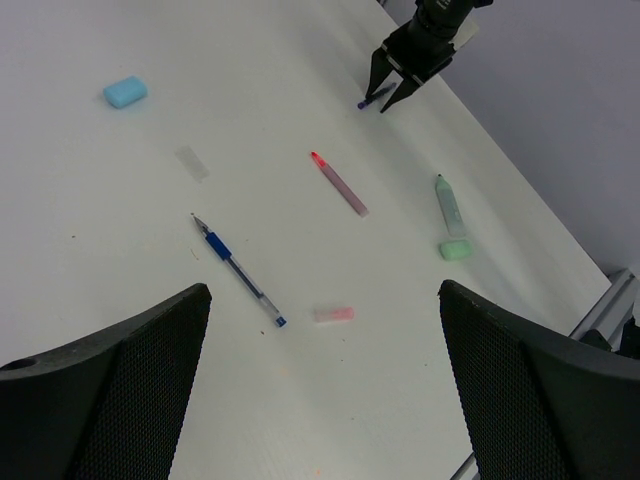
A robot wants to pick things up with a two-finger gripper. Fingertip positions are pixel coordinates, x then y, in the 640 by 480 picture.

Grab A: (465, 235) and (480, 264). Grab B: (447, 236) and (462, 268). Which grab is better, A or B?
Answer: B

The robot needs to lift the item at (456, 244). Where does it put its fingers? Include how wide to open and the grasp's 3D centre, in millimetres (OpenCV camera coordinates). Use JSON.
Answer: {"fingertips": [[447, 237], [461, 267]], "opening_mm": 45, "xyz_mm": [168, 14, 511]}

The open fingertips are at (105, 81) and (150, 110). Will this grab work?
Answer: Yes

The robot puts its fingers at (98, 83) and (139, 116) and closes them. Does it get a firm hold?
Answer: Yes

